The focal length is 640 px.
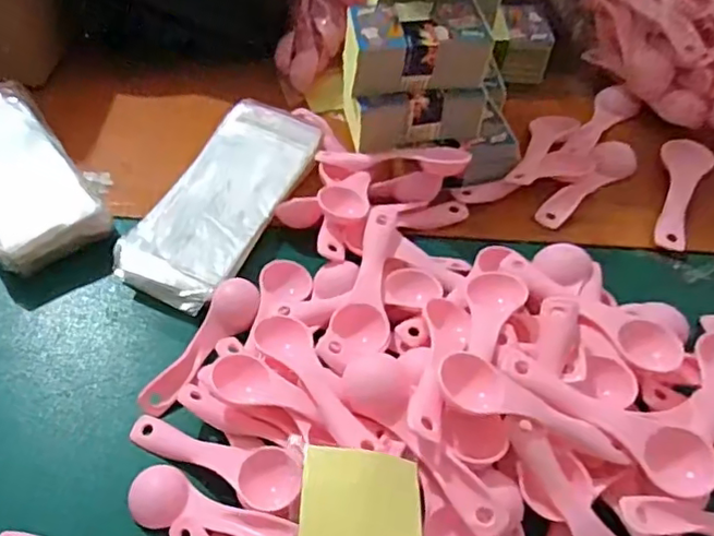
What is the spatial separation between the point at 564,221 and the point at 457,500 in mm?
265

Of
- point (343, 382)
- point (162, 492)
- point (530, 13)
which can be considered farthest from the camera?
point (530, 13)

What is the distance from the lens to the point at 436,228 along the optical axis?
0.503 meters

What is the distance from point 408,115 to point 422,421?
0.797 feet

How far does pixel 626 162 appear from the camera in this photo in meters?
0.561

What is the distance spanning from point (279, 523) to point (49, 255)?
0.819ft

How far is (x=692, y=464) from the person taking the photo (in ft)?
1.212

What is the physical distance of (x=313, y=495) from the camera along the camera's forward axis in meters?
0.306

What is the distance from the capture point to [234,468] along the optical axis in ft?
1.139

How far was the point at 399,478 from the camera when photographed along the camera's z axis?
0.322 metres

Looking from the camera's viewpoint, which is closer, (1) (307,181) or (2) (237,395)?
(2) (237,395)

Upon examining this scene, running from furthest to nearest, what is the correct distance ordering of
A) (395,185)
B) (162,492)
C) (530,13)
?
(530,13) → (395,185) → (162,492)

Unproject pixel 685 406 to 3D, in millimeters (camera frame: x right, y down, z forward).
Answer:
(183, 82, 412)

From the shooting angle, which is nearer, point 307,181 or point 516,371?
point 516,371

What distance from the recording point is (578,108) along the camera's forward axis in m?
0.636

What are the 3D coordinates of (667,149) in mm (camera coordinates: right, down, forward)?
(238, -92, 581)

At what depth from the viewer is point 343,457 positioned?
1.039ft

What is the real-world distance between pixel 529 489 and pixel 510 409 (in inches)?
1.71

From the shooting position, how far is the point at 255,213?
0.468m

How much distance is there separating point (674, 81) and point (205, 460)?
49.3 centimetres

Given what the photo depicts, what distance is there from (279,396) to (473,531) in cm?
12.1

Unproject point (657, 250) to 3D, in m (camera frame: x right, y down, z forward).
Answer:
(0.211, -0.010, 0.523)

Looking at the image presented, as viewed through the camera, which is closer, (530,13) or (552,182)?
(552,182)
